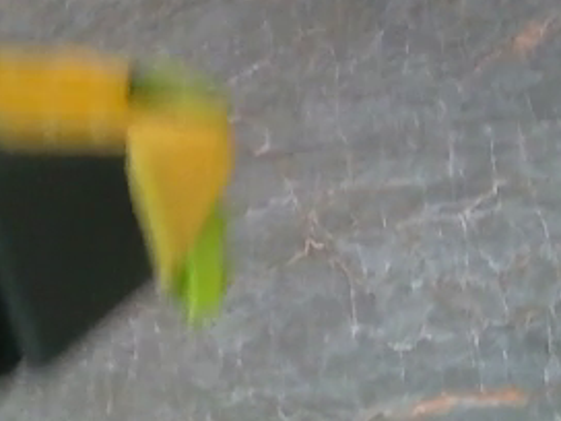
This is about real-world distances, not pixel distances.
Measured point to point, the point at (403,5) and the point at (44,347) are 32 centimeters apart.
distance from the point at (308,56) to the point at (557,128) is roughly 15 centimeters
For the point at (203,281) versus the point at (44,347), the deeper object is the point at (203,281).
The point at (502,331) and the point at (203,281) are 19 centimeters apart.
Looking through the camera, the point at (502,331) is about 37 centimeters away.
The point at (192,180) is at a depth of 19 centimeters.
